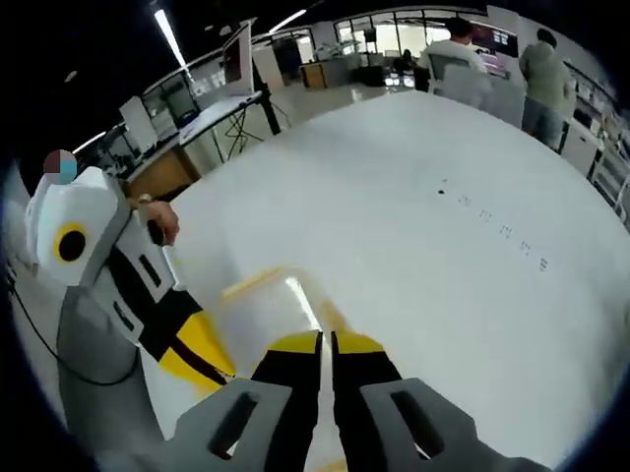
Prompt: Estimate the distance from the camera to pixel (431, 111). Use inches. Answer in a sentence.
Response: The camera is separated from pixel (431, 111) by 20.5 inches.

Prompt: Can you tell how far pixel (468, 215) is from the camera? Use inches. Answer in a sentence.
Response: The distance from the camera to pixel (468, 215) is 10.0 inches.

Prompt: What's the straight distance from pixel (179, 172) over to pixel (431, 111)? Use inches. Answer in a sentence.
Response: The real-world distance between pixel (179, 172) and pixel (431, 111) is approximately 76.6 inches.

Prompt: depth check: pixel (299, 343) beyond pixel (384, 232)? Write 1 for yes and 0 for no.
Response: 0

Prompt: How far does the camera sit from pixel (179, 172)? Use inches. Answer in a sentence.
Response: Seen from the camera, pixel (179, 172) lies at a depth of 59.3 inches.

Prompt: Which of pixel (350, 310) and pixel (352, 141) is the camera farther from? Answer in a sentence.
Response: Comparing pixel (350, 310) with pixel (352, 141), the object at greater depth is pixel (352, 141).

Prompt: How far is pixel (299, 343) to pixel (352, 141)? Use inches. Answer in a sentence.
Response: Going straight from pixel (299, 343) to pixel (352, 141) covers 18.2 inches.

Prompt: Distance, pixel (468, 215) to pixel (384, 232)? Use inches. Answer in a sentence.
Response: Measured in 3D, the distance from pixel (468, 215) to pixel (384, 232) is 5.4 inches.

